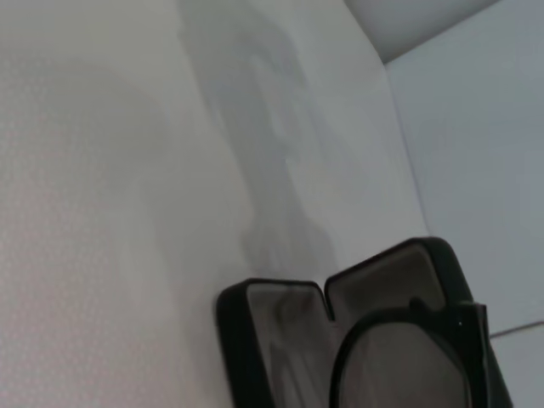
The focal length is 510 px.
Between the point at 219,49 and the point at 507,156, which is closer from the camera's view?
the point at 219,49

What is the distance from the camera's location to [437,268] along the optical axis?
190mm

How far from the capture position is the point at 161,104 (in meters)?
0.21

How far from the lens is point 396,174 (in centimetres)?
51.9

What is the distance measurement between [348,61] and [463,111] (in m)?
0.14

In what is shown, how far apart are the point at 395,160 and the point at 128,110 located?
0.39 metres

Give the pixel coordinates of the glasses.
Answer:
[399, 366]

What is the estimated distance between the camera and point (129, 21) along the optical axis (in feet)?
0.69

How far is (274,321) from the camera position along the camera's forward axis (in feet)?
0.64

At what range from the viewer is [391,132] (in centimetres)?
56.7

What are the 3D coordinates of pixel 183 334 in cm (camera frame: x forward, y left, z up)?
(17.2, 3.2, -4.3)

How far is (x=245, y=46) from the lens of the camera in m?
0.31

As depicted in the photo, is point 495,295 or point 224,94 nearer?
point 224,94

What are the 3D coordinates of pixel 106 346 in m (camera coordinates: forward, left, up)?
(0.144, 0.048, -0.039)

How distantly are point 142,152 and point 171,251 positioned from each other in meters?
0.04

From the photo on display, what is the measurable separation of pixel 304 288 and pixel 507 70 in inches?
17.40

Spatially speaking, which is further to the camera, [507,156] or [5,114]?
[507,156]

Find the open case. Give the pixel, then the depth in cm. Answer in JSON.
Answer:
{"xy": [247, 323], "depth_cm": 18.5}

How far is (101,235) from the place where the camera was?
157 mm
